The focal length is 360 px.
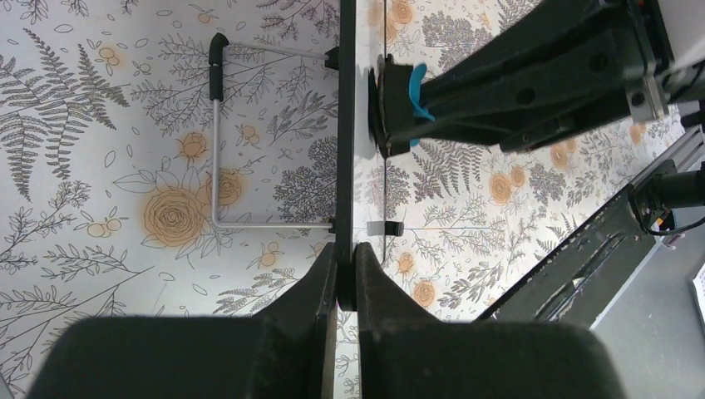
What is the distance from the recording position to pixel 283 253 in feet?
0.977

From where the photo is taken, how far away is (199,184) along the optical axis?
272 millimetres

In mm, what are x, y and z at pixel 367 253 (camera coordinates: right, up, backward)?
(5, -18, -128)

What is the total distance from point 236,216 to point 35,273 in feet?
0.416

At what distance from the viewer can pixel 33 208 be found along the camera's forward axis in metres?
0.223

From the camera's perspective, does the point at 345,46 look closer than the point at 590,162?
Yes

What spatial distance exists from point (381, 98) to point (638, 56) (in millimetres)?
109

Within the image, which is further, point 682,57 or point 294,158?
point 294,158

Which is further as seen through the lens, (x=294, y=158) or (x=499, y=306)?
(x=499, y=306)

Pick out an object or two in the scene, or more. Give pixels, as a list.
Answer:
- wire stand (216, 150)

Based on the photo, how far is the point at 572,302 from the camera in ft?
1.589

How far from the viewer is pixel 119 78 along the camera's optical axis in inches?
10.01

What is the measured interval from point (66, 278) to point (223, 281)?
0.096 meters

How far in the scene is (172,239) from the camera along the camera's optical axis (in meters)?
0.259

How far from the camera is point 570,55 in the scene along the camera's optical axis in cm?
15.8

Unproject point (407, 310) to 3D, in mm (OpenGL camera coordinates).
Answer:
(12, -25, -81)

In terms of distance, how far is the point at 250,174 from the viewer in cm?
29.2

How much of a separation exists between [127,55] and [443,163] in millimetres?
308
